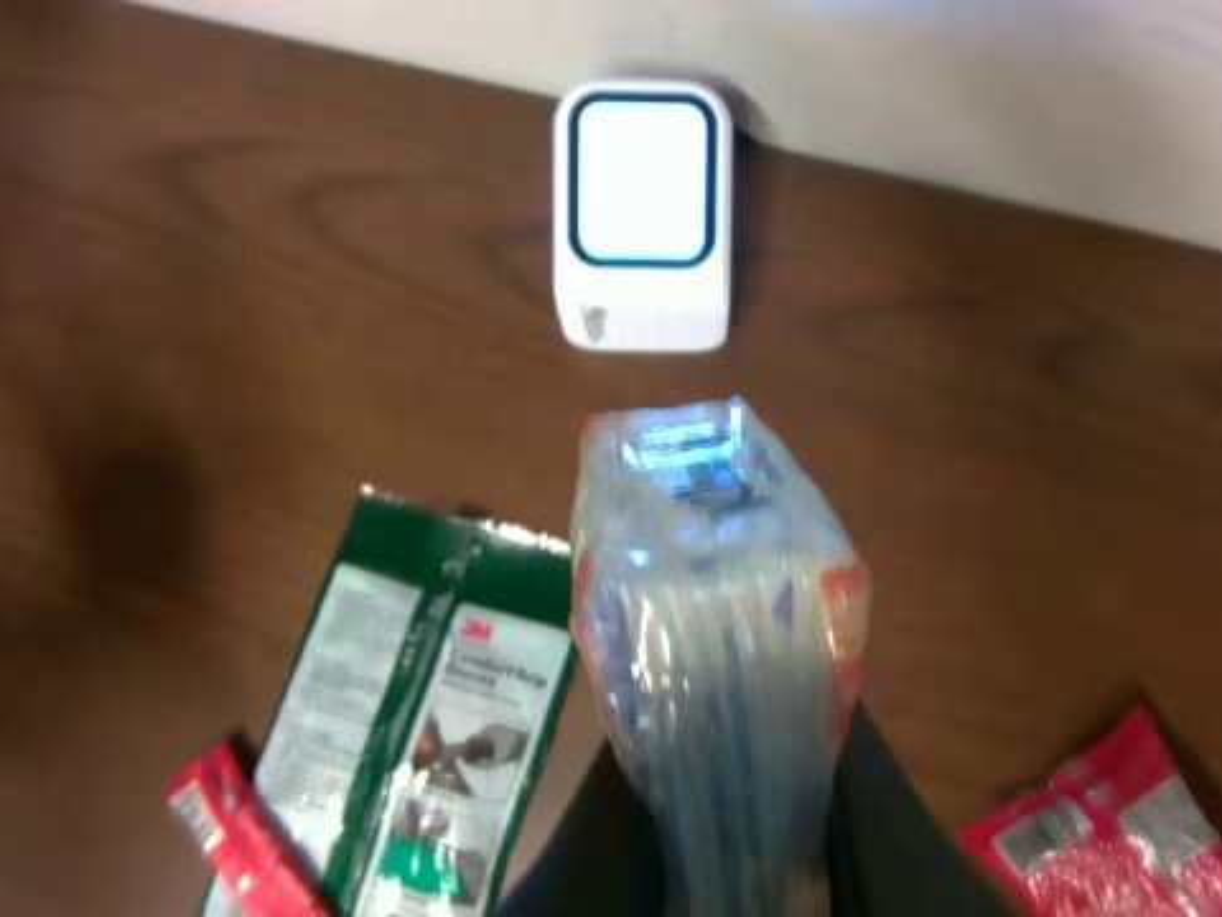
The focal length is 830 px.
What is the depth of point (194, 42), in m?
0.512
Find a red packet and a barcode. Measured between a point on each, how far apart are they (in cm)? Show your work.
Red packet: at (1101, 844), depth: about 38.2 cm
Barcode: at (1032, 841), depth: about 39.4 cm
Gap in the image plane: about 2.8 cm
Depth gap = 39.4 - 38.2 = 1.2 cm
Straight-line distance = sqrt(gap in the image plane^2 + depth gap^2) = sqrt(2.8^2 + 1.2^2) = 3.0 cm
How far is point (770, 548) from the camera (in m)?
0.069
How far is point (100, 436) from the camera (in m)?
0.451
